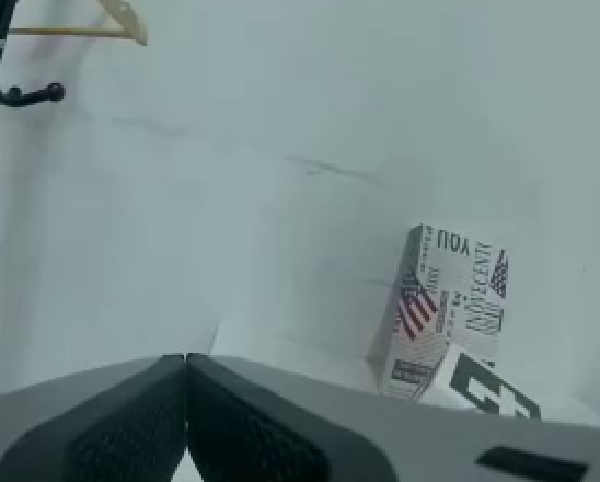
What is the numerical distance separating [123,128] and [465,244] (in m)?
0.581

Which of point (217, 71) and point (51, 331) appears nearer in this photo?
point (217, 71)

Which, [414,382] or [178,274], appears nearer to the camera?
[414,382]

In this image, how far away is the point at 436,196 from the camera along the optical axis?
55.4cm

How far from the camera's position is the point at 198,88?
1.557ft

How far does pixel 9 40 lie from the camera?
398 millimetres

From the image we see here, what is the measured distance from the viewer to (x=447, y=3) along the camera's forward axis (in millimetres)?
499

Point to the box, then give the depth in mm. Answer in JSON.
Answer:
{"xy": [443, 305], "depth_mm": 510}

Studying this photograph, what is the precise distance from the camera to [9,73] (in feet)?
1.353

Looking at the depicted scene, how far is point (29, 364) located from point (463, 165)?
90.5cm

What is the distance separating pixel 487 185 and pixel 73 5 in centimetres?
79.9

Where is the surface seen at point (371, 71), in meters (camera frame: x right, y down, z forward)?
(0.125, -0.261, 0.504)

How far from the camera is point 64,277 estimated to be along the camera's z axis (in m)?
0.506

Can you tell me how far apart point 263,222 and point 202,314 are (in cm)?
18.8

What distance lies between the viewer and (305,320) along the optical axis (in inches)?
22.33

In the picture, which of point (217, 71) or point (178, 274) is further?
point (178, 274)

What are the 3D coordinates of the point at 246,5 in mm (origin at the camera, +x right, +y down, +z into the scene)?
(-63, -380, 458)

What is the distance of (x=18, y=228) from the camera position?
47.6cm
